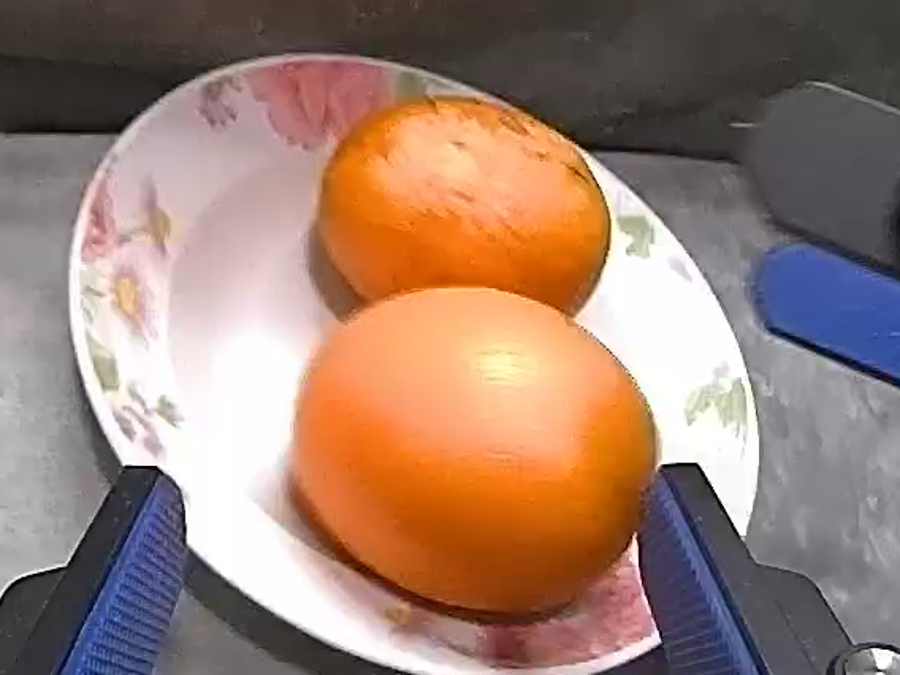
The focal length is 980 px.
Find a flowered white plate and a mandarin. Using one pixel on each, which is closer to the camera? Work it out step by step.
Flowered white plate: at (202, 305), depth ≈ 22.4 cm
Mandarin: at (476, 449), depth ≈ 16.9 cm
Comparison: 16.9 < 22.4
Closer to the camera: mandarin
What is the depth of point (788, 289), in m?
0.167
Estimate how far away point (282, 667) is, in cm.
18.5
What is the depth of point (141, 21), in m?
0.234
